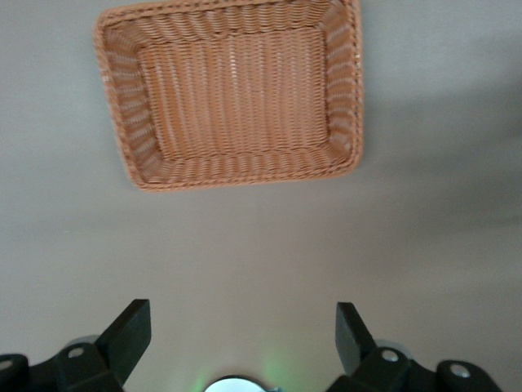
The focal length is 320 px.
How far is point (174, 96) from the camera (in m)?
0.481
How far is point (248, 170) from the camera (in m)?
0.480
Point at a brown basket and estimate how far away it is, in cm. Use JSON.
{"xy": [229, 91], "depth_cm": 47.8}
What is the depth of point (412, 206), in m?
0.540
